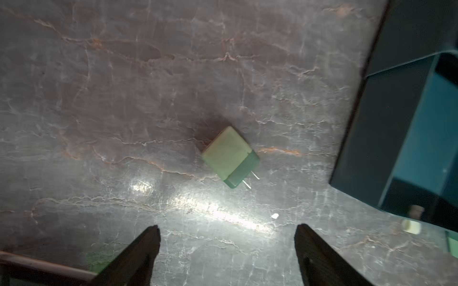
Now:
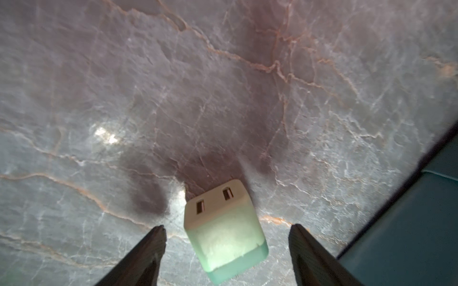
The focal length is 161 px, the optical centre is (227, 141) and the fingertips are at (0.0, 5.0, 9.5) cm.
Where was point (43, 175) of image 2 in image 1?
[128, 157]
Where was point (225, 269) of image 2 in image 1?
[234, 174]
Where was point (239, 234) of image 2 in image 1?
[233, 150]
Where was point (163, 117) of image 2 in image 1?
[178, 105]
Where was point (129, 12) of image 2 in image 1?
[148, 61]
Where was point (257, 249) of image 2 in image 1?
[249, 156]
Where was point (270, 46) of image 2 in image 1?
[220, 47]
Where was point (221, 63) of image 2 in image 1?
[197, 66]
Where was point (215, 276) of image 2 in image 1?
[231, 181]
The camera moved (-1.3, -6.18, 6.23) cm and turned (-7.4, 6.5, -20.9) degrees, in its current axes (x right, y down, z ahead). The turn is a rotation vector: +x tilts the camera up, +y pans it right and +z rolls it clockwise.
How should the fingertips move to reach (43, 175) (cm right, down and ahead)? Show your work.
In image 1: (128, 157)
Lens distortion: small
Corrected for the turn = (128, 157) rotated by (7.4, -6.5, 20.9) degrees = (105, 94)
Shift in y = 94 − 175 = -81 px
Pixels from centre = 94 − 141 = -47 px
Depth = (focal length × move down − pixels from centre × move ahead) ÷ shift = (161 × (-6.18) − (-47) × 6.23) ÷ (-81) = (-994.98 − (-292.81)) ÷ (-81) = -702.17 ÷ (-81) = 8.7 cm
Right of the camera ≈ -10.0 cm
Down from the camera ≈ 1.7 cm
From the fingertips = (right, down, depth) − fingertips = (-10.0, 1.7, 8.7) − (0.0, 5.0, 9.5) = (-10.0, -3.3, -0.8) cm
Between the fingers? no
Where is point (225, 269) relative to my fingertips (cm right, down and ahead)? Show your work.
In image 1: (234, 174)
Lens distortion: small
Corrected for the turn = (234, 174) rotated by (7.4, -6.5, 20.9) degrees = (208, 150)
Shift in y = 150 − 269 = -119 px
Pixels from centre = 150 − 141 = 9 px
Depth = (focal length × move down − pixels from centre × move ahead) ÷ shift = (161 × (-6.18) − 9 × 6.23) ÷ (-119) = (-994.98 − 56.07) ÷ (-119) = -1051.05 ÷ (-119) = 8.8 cm
Right of the camera ≈ -0.1 cm
Down from the camera ≈ 6.6 cm
From the fingertips = (right, down, depth) − fingertips = (-0.1, 6.6, 8.8) − (0.0, 5.0, 9.5) = (-0.1, 1.6, -0.7) cm
Between the fingers? maybe
